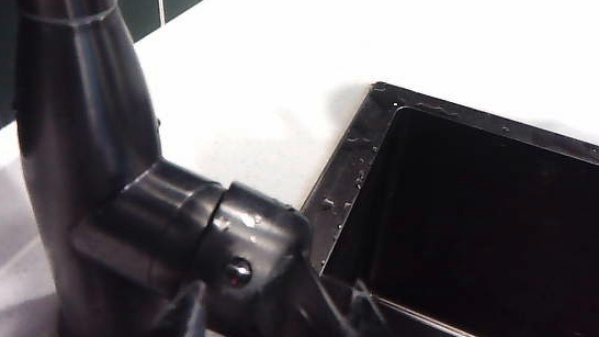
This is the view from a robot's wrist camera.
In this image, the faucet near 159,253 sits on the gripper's left.
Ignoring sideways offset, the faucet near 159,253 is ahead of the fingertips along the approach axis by 4.1 centimetres.
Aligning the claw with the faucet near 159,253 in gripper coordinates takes 4.0 centimetres left and 3.0 centimetres down.
